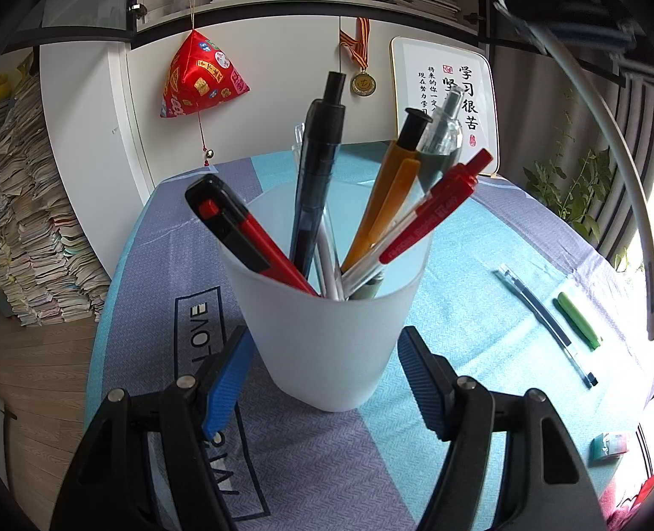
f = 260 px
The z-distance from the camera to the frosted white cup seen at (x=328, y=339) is 2.9 inches.
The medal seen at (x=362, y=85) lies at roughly 21.5 inches from the camera.
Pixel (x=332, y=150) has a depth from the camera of 2.8 inches.
